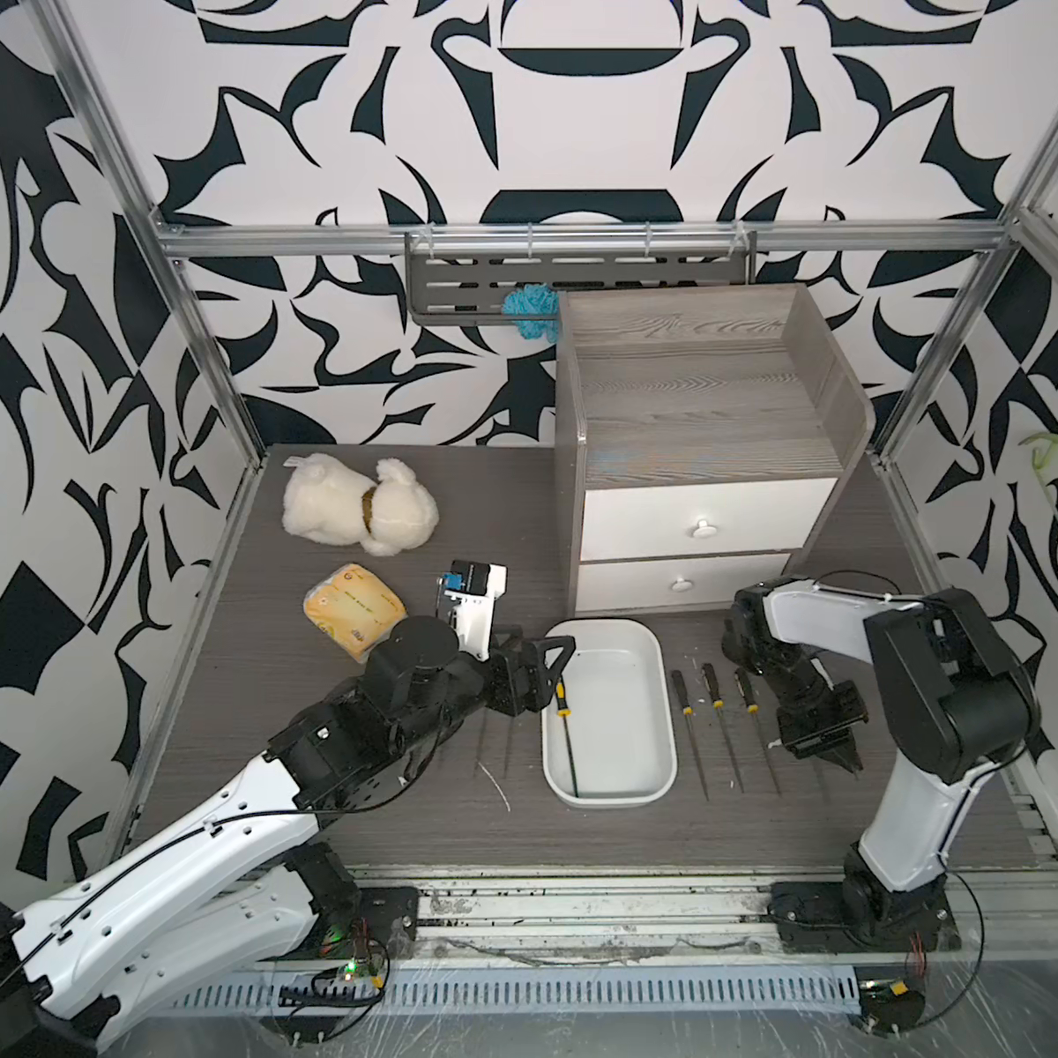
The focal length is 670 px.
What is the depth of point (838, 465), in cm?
77.1
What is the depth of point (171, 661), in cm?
100.9
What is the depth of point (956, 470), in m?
1.092
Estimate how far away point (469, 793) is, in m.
0.850
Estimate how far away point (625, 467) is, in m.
0.771
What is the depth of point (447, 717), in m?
0.589
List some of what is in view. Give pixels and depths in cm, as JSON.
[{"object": "teal cloth ball", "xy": [535, 309], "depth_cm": 92.1}, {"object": "white plush dog toy", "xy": [326, 502], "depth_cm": 99.9}, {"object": "green hoop hanger", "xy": [1046, 442], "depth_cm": 85.5}]
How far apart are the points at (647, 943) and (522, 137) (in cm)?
97.7
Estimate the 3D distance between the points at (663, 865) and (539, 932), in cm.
16.4
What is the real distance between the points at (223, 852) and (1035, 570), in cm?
101.3
